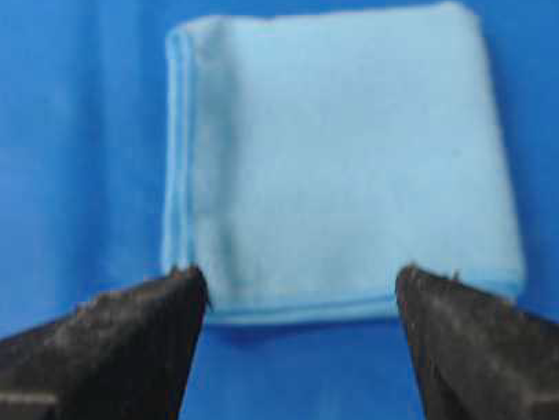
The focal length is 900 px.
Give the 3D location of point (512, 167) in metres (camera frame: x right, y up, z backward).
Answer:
(0.102, 0.019, -0.389)

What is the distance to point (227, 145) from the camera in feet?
1.283

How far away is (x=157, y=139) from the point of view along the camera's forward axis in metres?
0.402

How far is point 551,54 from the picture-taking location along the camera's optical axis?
41.9 centimetres

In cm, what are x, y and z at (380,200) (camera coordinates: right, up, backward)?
(4.3, 0.4, -37.6)

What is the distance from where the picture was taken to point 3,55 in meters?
0.428

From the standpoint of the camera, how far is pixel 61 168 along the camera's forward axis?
39.5cm

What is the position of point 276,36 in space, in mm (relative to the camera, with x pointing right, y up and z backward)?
(-1, 81, -420)

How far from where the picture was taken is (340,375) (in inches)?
13.58

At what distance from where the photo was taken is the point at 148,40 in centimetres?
43.0

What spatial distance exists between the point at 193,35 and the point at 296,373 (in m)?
0.164

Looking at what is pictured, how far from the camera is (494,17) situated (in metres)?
0.431

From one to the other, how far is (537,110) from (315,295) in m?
0.138

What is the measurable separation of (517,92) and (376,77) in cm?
6.5

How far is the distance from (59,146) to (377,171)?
14.1 centimetres

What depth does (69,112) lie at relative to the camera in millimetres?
410

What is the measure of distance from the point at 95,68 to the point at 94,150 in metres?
0.046

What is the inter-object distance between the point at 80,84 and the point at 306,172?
116 mm
